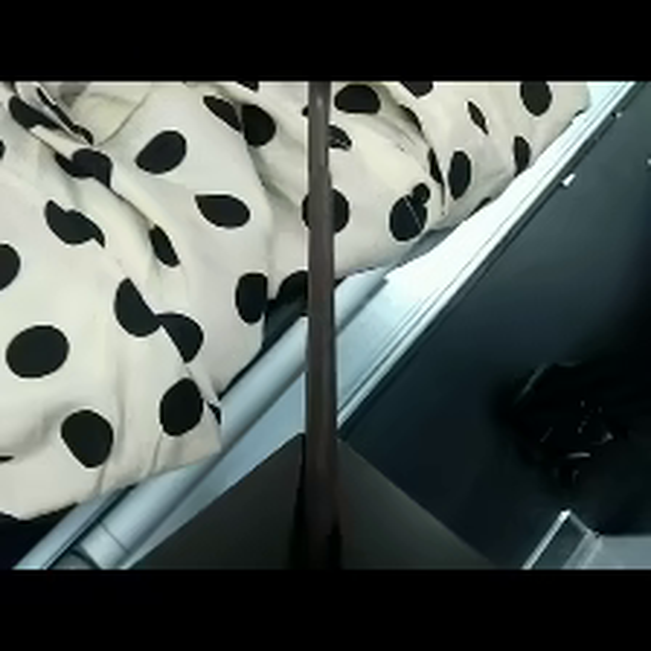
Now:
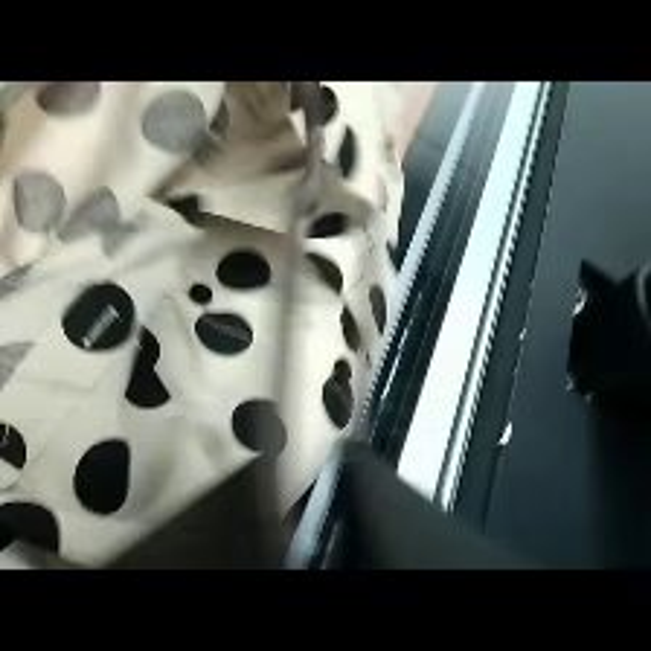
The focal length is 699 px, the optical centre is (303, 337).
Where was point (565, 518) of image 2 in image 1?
[595, 263]
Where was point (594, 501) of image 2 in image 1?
[631, 261]
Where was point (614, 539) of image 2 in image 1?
[638, 293]
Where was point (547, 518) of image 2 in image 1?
[577, 258]
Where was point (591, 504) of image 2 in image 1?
[627, 262]
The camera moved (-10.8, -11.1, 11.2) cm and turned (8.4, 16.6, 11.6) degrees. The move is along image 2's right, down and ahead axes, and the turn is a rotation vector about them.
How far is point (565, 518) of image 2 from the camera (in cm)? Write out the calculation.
Match in image 1: (595, 263)
Lens distortion: small
With the camera's turn undone = (595, 263) rotated by (-8.4, -16.6, -11.6) degrees = (368, 334)
Parallax in x = 368 - 565 = -197 px
Pixels from centre = 368 - 303 = 65 px
Depth = (focal length · move right - pixels from centre · move ahead) / parallax = (699 · (-10.8) - 65 · 11.2) / (-197) = (-7549.2 - 728) / (-197) = -8277.2 / (-197) = 42.0 cm
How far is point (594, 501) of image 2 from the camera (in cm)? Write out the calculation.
Match in image 1: (631, 261)
Lens distortion: small
With the camera's turn undone = (631, 261) rotated by (-8.4, -16.6, -11.6) degrees = (397, 327)
Parallax in x = 397 - 594 = -197 px
Pixels from centre = 397 - 303 = 94 px
Depth = (focal length · move right - pixels from centre · move ahead) / parallax = (699 · (-10.8) - 94 · 11.2) / (-197) = (-7549.2 - 1052.8) / (-197) = -8602 / (-197) = 43.7 cm
